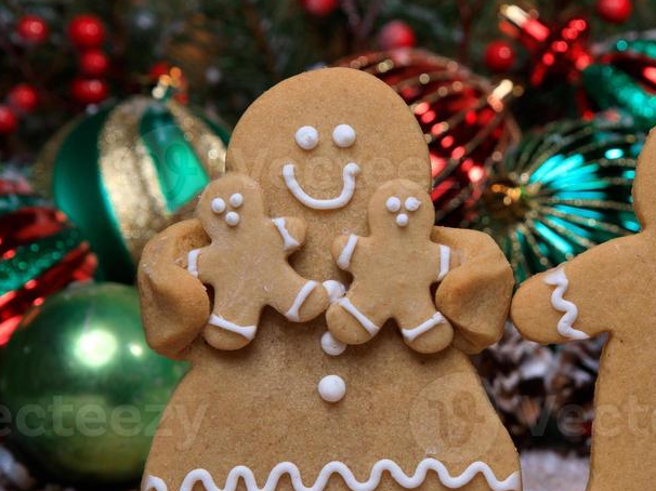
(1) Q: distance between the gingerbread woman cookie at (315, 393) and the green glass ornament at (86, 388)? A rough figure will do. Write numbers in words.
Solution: four inches
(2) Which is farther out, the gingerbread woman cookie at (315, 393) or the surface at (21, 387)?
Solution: the surface at (21, 387)
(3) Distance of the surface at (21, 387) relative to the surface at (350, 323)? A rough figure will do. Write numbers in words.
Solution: five inches
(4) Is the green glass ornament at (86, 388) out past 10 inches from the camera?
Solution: yep
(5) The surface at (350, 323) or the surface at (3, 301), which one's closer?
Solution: the surface at (350, 323)
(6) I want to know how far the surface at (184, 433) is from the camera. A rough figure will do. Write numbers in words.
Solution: twenty inches
